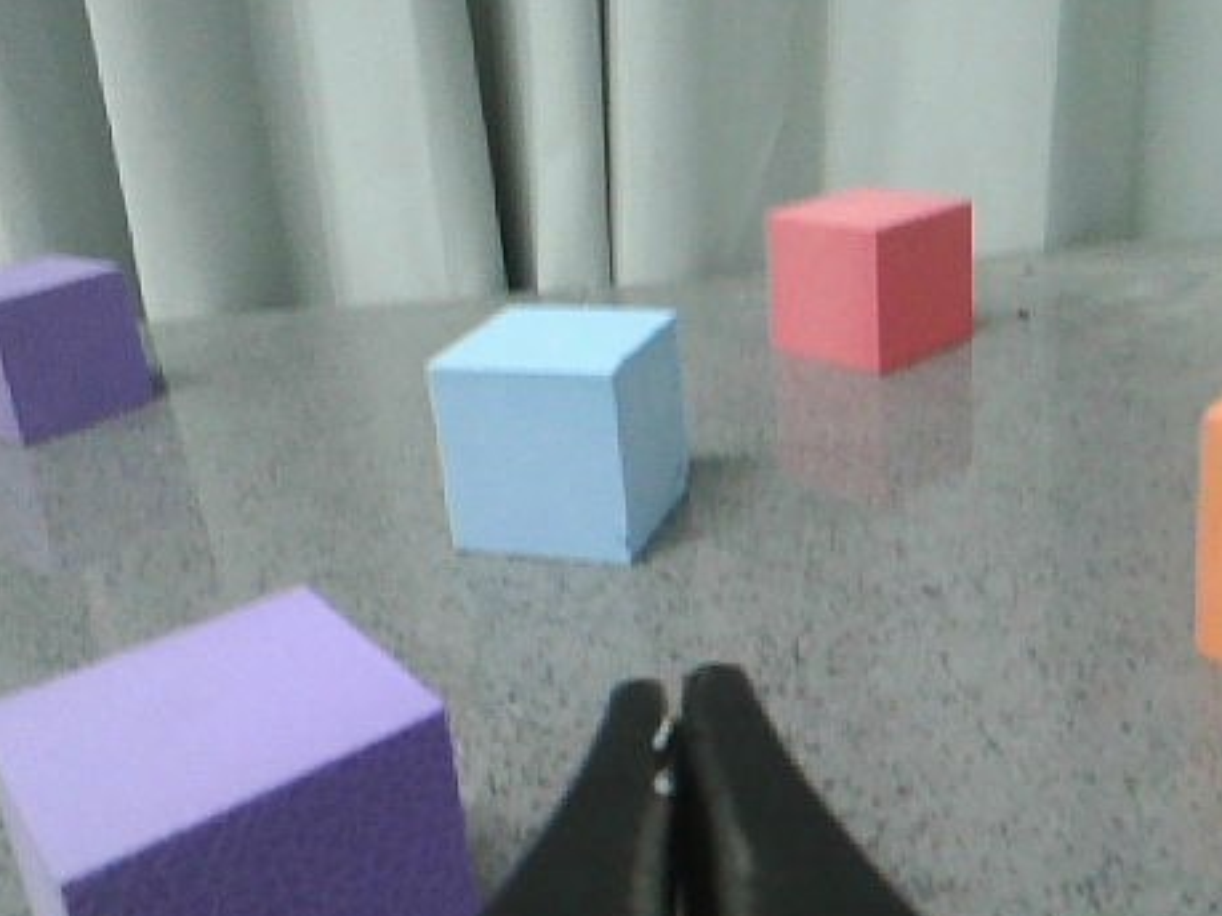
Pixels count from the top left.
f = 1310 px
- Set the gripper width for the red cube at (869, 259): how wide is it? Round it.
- Around 8 cm.
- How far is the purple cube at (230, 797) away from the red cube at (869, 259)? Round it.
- Around 37 cm.
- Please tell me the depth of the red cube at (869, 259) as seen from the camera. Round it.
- Around 51 cm.
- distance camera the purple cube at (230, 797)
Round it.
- Around 20 cm.
